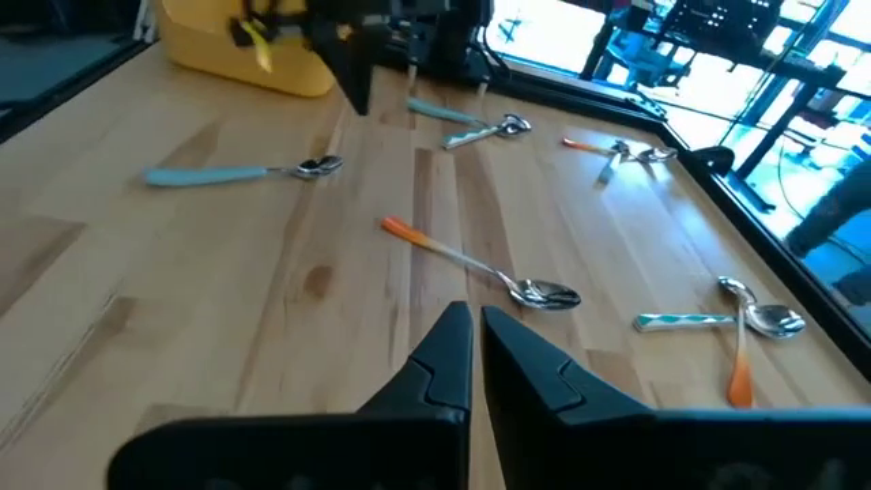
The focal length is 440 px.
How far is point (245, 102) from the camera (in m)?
0.466
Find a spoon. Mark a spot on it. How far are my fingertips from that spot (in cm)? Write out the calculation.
Where the fingertips would meet: at (486, 321), depth: about 10.9 cm
Spoon: at (165, 177), depth: about 33.7 cm
Forward = object depth - fingertip depth = 33.7 - 10.9 = 22.8 cm
Right of the fingertips: about -22.5 cm
Down from the fingertips: about -7.1 cm
Straight-line distance = sqrt(forward^2 + right^2 + down^2) = sqrt(22.8^2 + (-22.5)^2 + (-7.1)^2) = 32.8 cm
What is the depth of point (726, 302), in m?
0.418
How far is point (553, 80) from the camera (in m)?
0.741
